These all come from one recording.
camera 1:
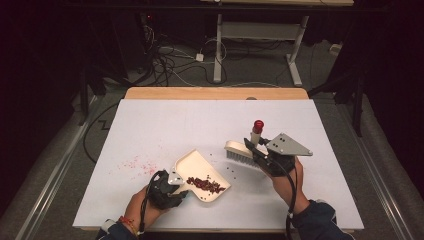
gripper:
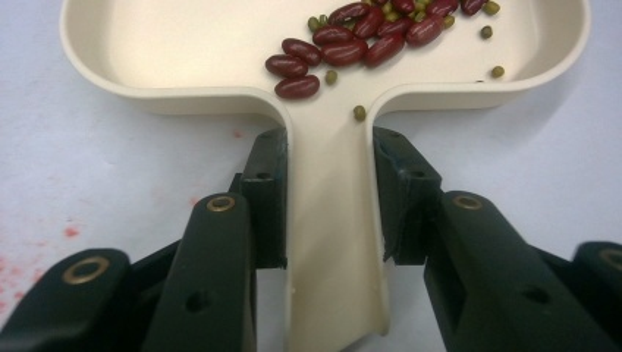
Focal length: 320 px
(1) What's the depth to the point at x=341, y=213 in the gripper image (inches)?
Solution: 3.8
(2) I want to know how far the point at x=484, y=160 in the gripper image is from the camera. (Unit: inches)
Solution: 4.5
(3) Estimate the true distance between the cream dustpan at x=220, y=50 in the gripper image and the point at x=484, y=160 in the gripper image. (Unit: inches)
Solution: 4.0
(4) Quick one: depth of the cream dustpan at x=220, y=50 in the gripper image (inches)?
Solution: 4.3
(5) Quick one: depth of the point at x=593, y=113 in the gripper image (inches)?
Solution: 4.6
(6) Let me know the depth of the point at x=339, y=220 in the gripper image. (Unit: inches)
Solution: 3.8
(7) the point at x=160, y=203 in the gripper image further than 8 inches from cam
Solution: nope
